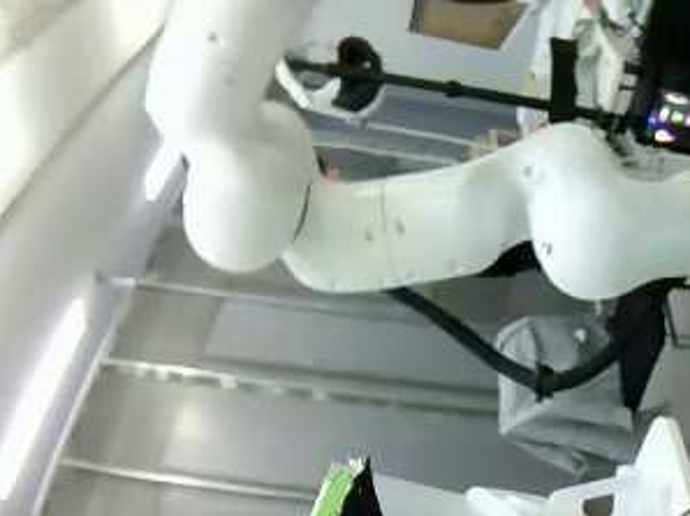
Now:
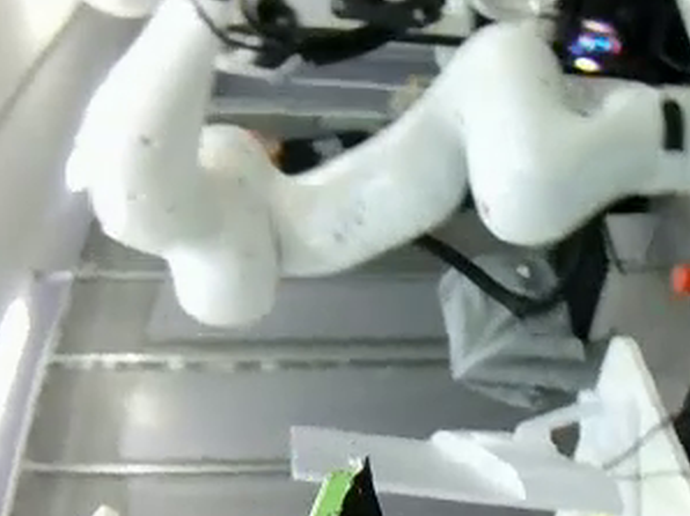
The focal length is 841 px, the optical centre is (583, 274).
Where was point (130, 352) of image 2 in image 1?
[184, 365]
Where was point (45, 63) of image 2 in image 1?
[129, 71]
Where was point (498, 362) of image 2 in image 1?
[546, 422]
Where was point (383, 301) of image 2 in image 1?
[441, 348]
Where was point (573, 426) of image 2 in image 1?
[606, 499]
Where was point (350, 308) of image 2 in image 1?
[407, 350]
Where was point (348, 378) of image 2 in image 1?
[396, 418]
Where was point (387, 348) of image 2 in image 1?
[439, 393]
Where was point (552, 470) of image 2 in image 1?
out of view
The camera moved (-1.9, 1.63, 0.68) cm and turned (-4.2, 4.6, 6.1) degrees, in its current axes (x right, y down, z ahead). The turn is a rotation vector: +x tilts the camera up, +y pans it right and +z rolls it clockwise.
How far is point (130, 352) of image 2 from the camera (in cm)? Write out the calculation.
Same point in image 1: (184, 365)
Lens distortion: too large to triangulate
Estimated depth ≈ 310.0 cm
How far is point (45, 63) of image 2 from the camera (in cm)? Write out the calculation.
Same point in image 1: (129, 71)
Lens distortion: too large to triangulate
Estimated depth ≈ 286.0 cm
